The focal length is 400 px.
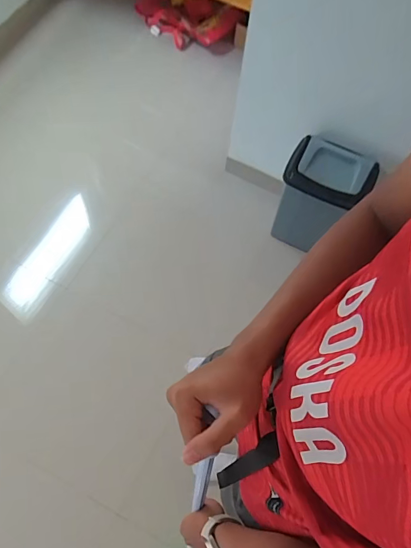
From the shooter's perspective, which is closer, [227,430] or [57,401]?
[227,430]

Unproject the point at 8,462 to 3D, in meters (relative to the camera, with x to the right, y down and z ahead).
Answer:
(-0.647, 0.620, 1.175)

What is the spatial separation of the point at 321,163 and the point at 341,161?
5.6 cm

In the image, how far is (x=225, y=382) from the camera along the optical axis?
34.5 centimetres

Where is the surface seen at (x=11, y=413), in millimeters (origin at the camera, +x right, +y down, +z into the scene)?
(-666, 481, 1259)

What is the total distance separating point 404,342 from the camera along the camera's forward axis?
0.853 ft

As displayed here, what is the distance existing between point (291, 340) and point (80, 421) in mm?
1183

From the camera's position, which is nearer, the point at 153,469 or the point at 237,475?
the point at 237,475

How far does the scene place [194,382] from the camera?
34.6cm

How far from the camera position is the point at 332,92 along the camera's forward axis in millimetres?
1698

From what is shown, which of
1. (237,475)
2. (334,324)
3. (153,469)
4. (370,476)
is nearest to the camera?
(370,476)

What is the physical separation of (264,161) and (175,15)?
0.983 meters

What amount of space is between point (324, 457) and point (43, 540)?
3.968ft

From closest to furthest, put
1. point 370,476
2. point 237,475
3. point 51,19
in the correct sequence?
point 370,476
point 237,475
point 51,19

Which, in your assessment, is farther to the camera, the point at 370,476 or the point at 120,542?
the point at 120,542

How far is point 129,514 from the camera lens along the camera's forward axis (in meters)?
1.161

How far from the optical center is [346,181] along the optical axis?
1346 mm

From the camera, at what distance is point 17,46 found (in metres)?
2.095

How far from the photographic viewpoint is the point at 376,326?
0.294m

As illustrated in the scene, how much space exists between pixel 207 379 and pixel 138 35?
89.86 inches

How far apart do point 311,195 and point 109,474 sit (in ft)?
3.758

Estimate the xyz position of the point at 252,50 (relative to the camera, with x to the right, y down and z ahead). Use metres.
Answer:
(0.147, -0.696, 1.482)

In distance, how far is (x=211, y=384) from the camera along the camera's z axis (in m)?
0.342
